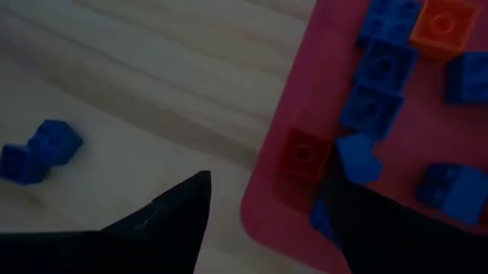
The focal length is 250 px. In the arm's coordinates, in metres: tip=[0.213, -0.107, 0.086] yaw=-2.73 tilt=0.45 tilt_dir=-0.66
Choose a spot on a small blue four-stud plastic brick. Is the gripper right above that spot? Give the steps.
Small blue four-stud plastic brick: pixel (467, 68)
Going straight down, the gripper lands at: (284, 166)
Gap right in the picture ≈ 0.119 m
Gap up in the picture ≈ 0.066 m
Picture right, in the arm's axes = (cos(yaw), sin(yaw)) = (cos(-2.73), sin(-2.73)) = (-0.916, -0.400)
Picture up, in the arm's axes = (-sin(yaw), cos(yaw)) = (0.400, -0.916)
Move = gap right × picture right + gap up × picture up = 0.119 × (-0.916, -0.400) + 0.066 × (0.400, -0.916) = (-0.083, -0.108) m
Target = tip + move = (0.213, -0.107) + (-0.083, -0.108) = (0.130, -0.215) m
Distance to move = √((-0.083)² + (-0.108)²) = 0.136 m
Lined up (within 0.02 m)? 0.136 ≥ 0.02, so no
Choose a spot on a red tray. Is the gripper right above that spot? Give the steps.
Red tray: pixel (439, 132)
Going straight down, the gripper lands at: (284, 166)
Gap right in the picture ≈ 0.112 m
Gap up in the picture ≈ 0.025 m
Picture right, in the arm's axes = (cos(yaw), sin(yaw)) = (cos(-2.73), sin(-2.73)) = (-0.916, -0.400)
Picture up, in the arm's axes = (-sin(yaw), cos(yaw)) = (0.400, -0.916)
Move = gap right × picture right + gap up × picture up = 0.112 × (-0.916, -0.400) + 0.025 × (0.400, -0.916) = (-0.093, -0.068) m
Target = tip + move = (0.213, -0.107) + (-0.093, -0.068) = (0.120, -0.175) m
Distance to move = √((-0.093)² + (-0.068)²) = 0.115 m
Lined up (within 0.02 m)? 0.115 ≥ 0.02, so no
